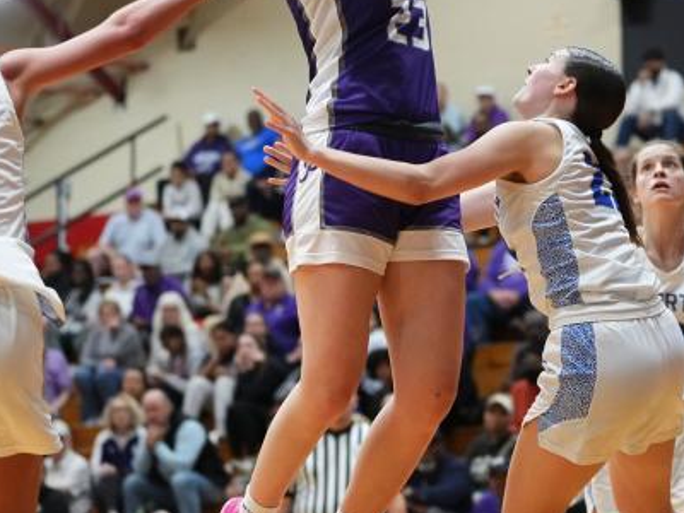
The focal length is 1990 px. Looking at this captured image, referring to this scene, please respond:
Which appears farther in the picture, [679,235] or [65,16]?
[65,16]

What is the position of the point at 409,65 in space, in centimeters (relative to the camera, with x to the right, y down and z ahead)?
(20, -56, 582)

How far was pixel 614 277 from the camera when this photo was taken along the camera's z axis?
588cm

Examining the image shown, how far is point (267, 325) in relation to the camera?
56.1 feet

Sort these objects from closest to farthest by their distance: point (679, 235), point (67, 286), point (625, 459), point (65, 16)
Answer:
point (625, 459) → point (679, 235) → point (67, 286) → point (65, 16)

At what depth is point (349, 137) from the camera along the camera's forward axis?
571 cm

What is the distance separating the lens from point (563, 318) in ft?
19.3

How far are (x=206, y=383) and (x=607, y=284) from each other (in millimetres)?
10784

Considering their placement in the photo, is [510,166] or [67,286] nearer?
[510,166]

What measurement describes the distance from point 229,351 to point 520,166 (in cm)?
1129

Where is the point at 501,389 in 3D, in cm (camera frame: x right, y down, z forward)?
(132, 109, 1638)

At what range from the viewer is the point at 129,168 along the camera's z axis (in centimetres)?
2576

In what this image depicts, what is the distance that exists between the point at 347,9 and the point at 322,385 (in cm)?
110

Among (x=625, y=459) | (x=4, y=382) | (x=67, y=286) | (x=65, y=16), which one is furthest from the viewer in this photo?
(x=65, y=16)

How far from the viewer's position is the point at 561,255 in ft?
19.4

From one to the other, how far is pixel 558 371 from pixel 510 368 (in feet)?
33.9

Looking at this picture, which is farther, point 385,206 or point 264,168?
point 264,168

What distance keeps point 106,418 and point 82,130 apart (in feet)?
35.1

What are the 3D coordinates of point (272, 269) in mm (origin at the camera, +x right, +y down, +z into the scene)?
(-623, 115, 17971)

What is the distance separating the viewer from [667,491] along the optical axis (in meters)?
6.09

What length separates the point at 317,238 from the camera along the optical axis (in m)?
5.75

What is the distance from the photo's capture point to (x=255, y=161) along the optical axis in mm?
21908

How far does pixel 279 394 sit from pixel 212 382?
0.93 m
